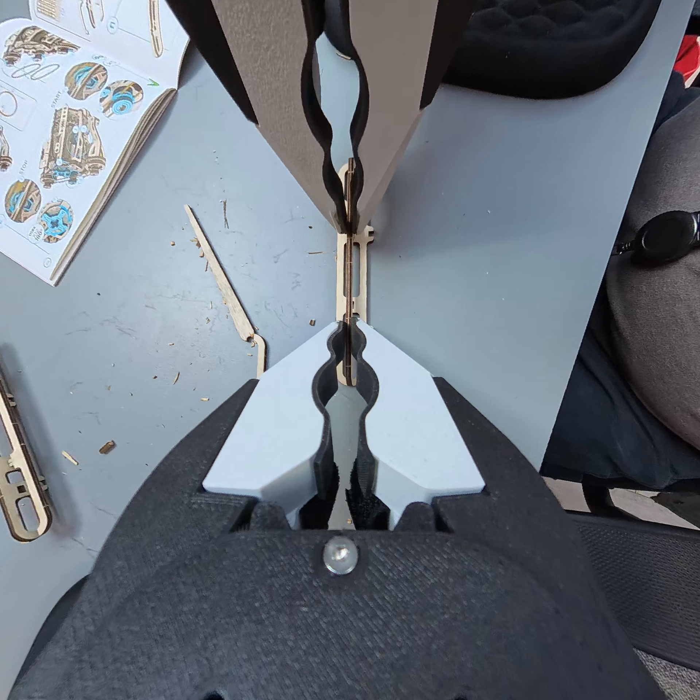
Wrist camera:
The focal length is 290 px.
Q: Work out how far the slim wooden slotted strip seen at (350, 280) is from the long pointed wooden offcut seen at (223, 276).
A: 7.7 cm
B: 5.1 cm
A: A: 7.7 cm
Q: depth of the long pointed wooden offcut seen at (223, 276)
A: 17.4 cm
B: 26.1 cm
C: 11.6 cm
D: 7.8 cm
A: A: 17.4 cm
Q: How far does the camera sit from point (403, 530)?
A: 5.6 cm
B: 2.8 cm
A: A: 5.6 cm
Q: What depth would a depth sensor at the camera report for the slim wooden slotted strip seen at (350, 280)?
A: 5.9 cm
B: 25.9 cm
C: 15.8 cm
D: 9.7 cm
A: C: 15.8 cm
